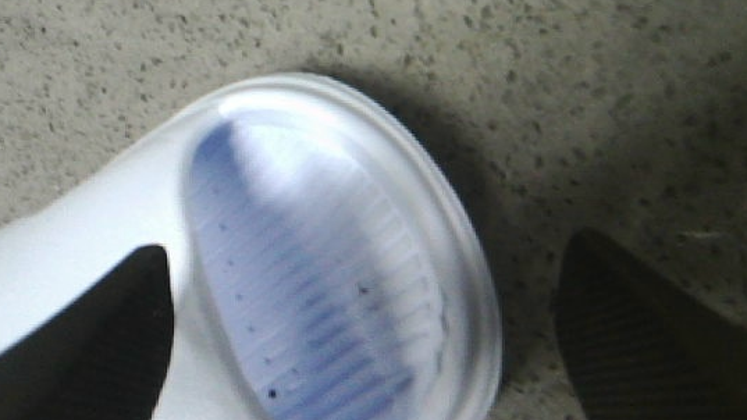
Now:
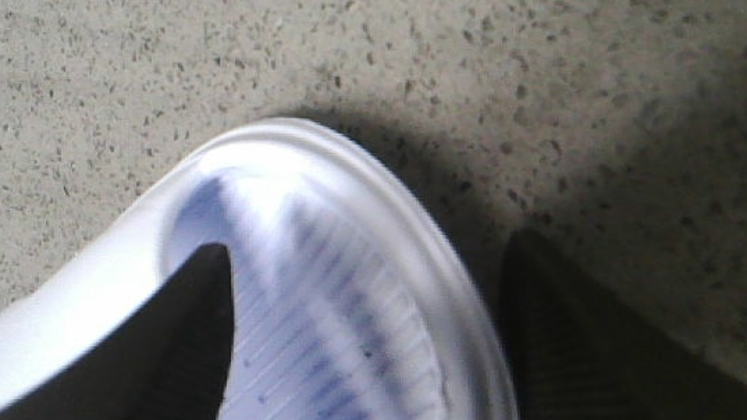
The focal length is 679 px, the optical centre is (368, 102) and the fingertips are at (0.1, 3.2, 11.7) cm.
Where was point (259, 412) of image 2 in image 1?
[247, 340]
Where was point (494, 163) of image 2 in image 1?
[480, 137]
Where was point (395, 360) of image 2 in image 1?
[391, 296]
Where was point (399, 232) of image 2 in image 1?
[410, 182]
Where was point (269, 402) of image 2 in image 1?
[258, 332]
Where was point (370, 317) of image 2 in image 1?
[370, 257]
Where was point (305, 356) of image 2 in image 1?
[300, 291]
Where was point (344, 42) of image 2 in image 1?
[350, 13]
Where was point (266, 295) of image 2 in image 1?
[267, 233]
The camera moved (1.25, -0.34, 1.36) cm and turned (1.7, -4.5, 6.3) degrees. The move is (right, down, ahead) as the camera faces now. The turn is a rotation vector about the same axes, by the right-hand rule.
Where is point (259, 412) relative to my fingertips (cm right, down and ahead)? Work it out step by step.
Same point in image 1: (247, 340)
Lens distortion: small
Corrected for the turn = (247, 340) rotated by (-1.7, 4.5, -6.3) degrees = (328, 369)
Parallax in x = 328 - 259 = 69 px
Pixels from centre = 328 - 368 = -40 px
Depth = (focal length · move right - pixels from centre · move ahead) / parallax = (679 · 1.25 - (-40) · 1.36) / 69 = (848.75 - (-54.4)) / 69 = 903.15 / 69 = 13.1 cm
Right of the camera = (x - centre x) · depth / focal length = (259 - 368) · 13.1 / 679 = -2.1 cm
Down from the camera = (y - centre y) · depth / focal length = (412 - 102) · 13.1 / 679 = 6.0 cm
Offset = (right, down, depth) - fingertips = (-2.1, 6.0, 13.1) - (0.1, 3.2, 11.7) = (-2.2, 2.8, 1.4) cm
If I closed now, would that point be between the fingertips? no
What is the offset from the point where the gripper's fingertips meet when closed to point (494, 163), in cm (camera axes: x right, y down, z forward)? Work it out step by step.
Same point in image 1: (480, 137)
Lens distortion: small
Corrected for the turn = (480, 137) rotated by (-1.7, 4.5, -6.3) degrees = (540, 142)
Parallax in x = 540 - 494 = 46 px
Pixels from centre = 540 - 368 = 172 px
Depth = (focal length · move right - pixels from centre · move ahead) / parallax = (679 · 1.25 - 172 · 1.36) / 46 = (848.75 - 233.92) / 46 = 614.83 / 46 = 13.4 cm
Right of the camera = (x - centre x) · depth / focal length = (494 - 368) · 13.4 / 679 = 2.5 cm
Down from the camera = (y - centre y) · depth / focal length = (163 - 102) · 13.4 / 679 = 1.2 cm
Offset = (right, down, depth) - fingertips = (2.5, 1.2, 13.4) - (0.1, 3.2, 11.7) = (2.4, -2.0, 1.7) cm
If I closed now, would that point be between the fingertips? no
